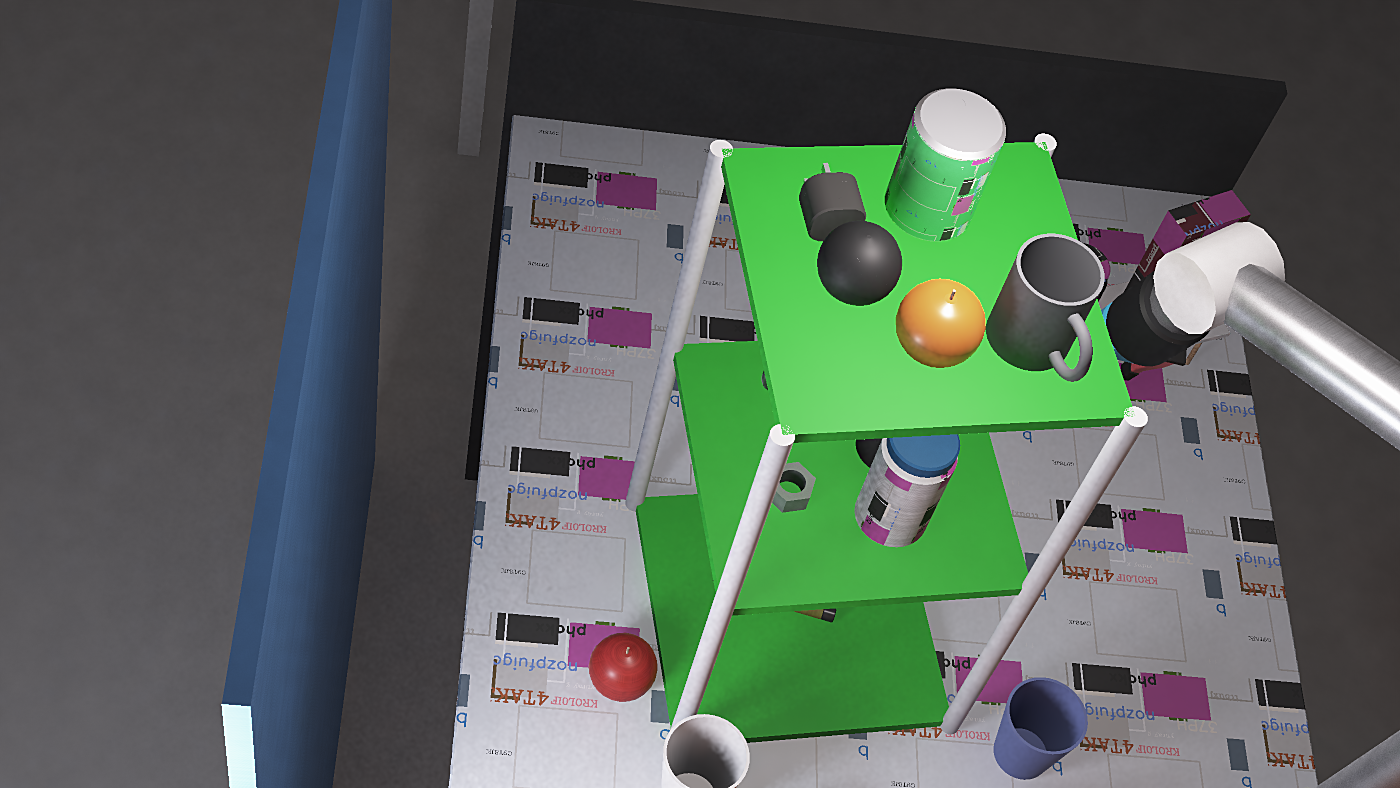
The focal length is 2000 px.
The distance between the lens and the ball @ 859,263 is 1.53 m.
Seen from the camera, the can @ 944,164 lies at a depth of 1.55 m.
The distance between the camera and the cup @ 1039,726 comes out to 2.02 m.
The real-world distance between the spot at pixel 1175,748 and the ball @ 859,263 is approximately 0.79 m.
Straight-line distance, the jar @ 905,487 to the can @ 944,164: 0.30 m.
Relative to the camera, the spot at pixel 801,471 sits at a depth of 1.80 m.
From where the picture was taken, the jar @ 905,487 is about 1.71 m away.
